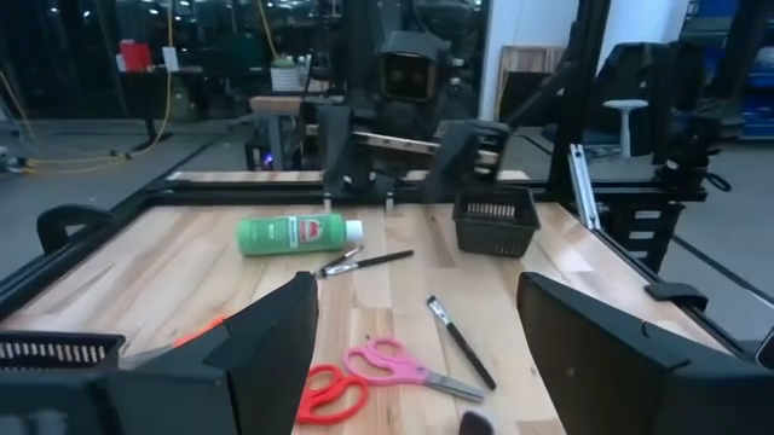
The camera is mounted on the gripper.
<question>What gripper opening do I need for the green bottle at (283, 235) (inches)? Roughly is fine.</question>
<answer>The green bottle at (283, 235): about 2 inches.</answer>
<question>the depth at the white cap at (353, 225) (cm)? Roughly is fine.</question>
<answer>The white cap at (353, 225) sits about 54 centimetres away.</answer>
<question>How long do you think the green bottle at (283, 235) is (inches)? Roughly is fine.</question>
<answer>6 inches, roughly.</answer>
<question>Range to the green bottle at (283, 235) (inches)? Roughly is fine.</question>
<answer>That's 20 inches.</answer>
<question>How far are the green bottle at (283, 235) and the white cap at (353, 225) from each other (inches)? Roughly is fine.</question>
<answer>Straight line: 4 inches.</answer>
